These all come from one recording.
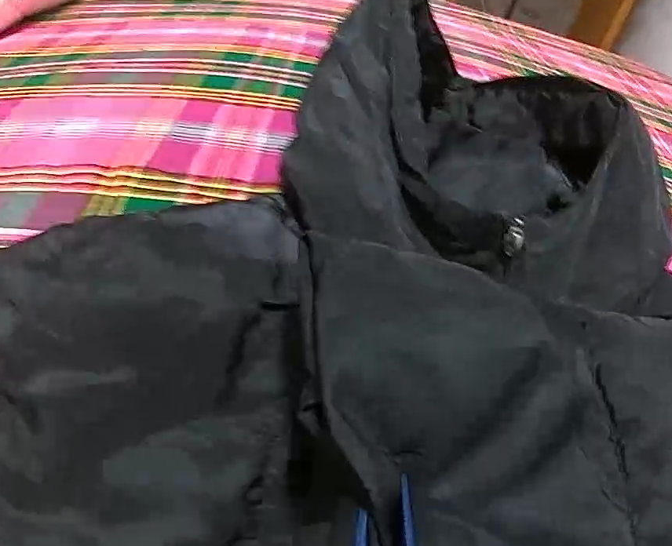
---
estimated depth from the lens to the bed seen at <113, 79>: 41.1 centimeters
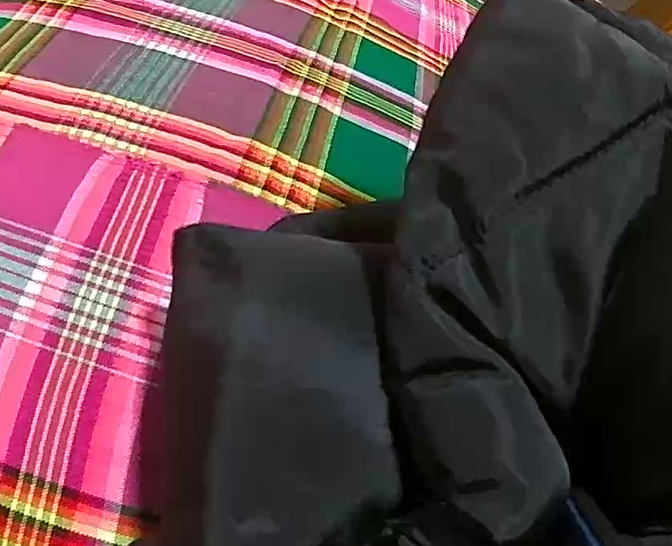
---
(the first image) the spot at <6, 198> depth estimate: 27.1 centimeters
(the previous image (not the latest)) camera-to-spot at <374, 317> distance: 13.7 centimeters
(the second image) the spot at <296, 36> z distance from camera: 21.9 centimeters
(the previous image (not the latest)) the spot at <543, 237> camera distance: 24.4 centimeters
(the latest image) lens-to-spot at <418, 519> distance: 8.6 centimeters
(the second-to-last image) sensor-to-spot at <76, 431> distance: 12.3 centimeters
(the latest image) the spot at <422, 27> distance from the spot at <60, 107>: 22.5 centimeters
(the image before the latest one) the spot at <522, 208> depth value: 27.1 centimeters
